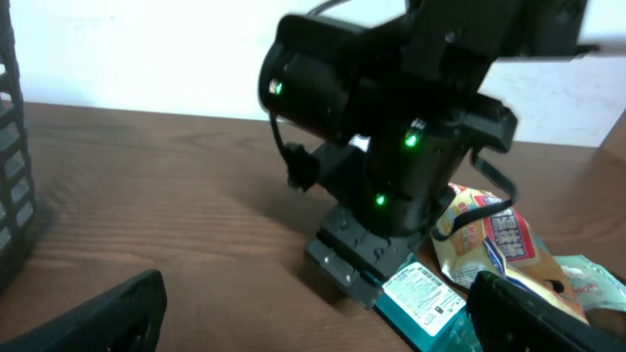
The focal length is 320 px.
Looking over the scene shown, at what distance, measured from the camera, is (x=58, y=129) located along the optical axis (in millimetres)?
459

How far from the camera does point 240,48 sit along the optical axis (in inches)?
21.12

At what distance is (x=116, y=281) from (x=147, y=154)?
0.22m

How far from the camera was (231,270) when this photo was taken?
30.6 cm

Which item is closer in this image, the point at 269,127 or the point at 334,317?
the point at 334,317

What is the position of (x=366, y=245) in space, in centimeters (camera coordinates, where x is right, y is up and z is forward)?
(3.6, -5.0, 22.8)

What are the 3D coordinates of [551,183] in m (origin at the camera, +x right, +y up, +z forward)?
(0.465, -0.013, 0.621)

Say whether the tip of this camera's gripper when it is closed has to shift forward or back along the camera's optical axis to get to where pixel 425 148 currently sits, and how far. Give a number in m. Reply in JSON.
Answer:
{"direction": "forward", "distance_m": 0.071}

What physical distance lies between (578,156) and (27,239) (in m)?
1.05

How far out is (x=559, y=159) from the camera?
748mm

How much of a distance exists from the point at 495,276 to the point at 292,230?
0.29 metres

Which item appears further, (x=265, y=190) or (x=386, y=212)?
(x=265, y=190)

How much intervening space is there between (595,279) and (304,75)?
15.20 inches

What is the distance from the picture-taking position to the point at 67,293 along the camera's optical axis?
25.5 cm

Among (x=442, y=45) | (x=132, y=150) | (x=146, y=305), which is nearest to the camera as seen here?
(x=146, y=305)

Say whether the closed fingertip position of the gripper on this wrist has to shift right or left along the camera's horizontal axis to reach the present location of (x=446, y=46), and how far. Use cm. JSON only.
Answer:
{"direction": "right", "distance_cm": 5.6}

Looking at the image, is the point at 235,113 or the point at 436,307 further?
the point at 235,113

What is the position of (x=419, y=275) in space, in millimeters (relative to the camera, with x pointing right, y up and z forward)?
(100, -95, 306)

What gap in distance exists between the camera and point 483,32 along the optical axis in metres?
0.12

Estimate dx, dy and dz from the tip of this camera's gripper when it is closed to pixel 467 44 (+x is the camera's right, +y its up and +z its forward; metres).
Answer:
(0.062, 0.087, 0.032)

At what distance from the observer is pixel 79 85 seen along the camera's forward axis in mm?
517

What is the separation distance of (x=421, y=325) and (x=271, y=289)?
135 mm

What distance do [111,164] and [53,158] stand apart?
0.07 metres

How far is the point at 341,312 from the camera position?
0.29m

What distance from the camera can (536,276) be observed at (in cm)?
30.1

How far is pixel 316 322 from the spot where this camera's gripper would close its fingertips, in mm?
203

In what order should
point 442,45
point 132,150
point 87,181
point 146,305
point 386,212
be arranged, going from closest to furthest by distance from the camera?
point 146,305, point 442,45, point 386,212, point 87,181, point 132,150
